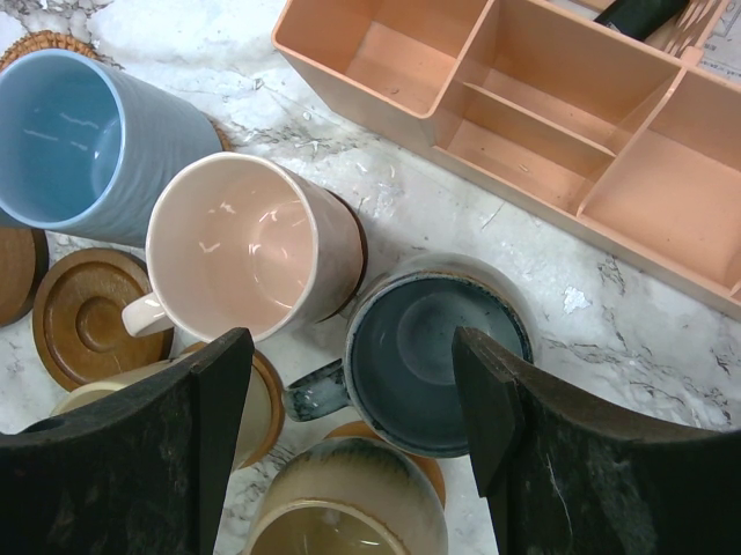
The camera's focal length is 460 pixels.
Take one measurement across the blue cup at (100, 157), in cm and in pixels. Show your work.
True size ≈ 8.7 cm
Edge pixels: (84, 236), (119, 71)
Size in pixels = √((119 - 84)² + (236 - 71)²) = 169 px
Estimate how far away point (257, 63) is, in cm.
30.1
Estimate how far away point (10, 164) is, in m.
0.246
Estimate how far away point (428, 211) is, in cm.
28.2
